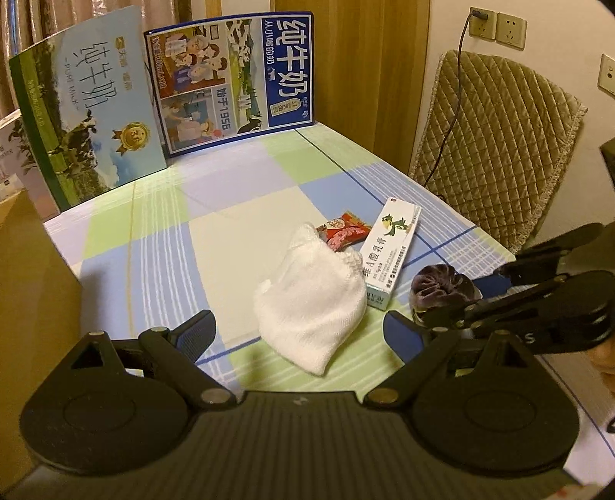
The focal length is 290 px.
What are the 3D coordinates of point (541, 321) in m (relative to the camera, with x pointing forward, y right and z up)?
(0.095, 0.114, -0.037)

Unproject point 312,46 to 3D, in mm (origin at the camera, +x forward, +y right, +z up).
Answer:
(419, 21, 346)

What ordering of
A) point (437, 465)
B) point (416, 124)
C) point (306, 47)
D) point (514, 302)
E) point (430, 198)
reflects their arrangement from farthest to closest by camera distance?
point (416, 124) > point (306, 47) > point (430, 198) > point (514, 302) > point (437, 465)

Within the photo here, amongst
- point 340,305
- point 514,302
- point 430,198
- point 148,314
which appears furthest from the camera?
point 430,198

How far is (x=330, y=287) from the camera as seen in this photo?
185 millimetres

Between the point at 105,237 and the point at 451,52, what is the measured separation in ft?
2.83

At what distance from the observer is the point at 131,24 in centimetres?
24.6

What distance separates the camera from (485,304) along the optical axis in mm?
145

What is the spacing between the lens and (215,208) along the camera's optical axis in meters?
0.34

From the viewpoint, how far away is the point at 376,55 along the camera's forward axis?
60.6cm

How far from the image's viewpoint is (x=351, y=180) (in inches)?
14.82

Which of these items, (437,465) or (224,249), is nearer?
(437,465)

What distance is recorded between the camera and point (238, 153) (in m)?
0.44

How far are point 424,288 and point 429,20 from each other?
84.8cm

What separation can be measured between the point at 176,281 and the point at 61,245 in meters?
0.21

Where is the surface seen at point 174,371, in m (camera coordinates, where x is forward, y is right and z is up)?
(0.068, -0.035, -0.035)

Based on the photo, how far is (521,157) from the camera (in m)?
0.51

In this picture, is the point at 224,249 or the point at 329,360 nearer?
the point at 329,360

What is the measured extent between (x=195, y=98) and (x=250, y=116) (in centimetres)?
10.4

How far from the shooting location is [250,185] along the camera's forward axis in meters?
0.37

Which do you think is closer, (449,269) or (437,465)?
(437,465)

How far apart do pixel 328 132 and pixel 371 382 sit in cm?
43.4

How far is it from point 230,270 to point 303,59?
391 mm
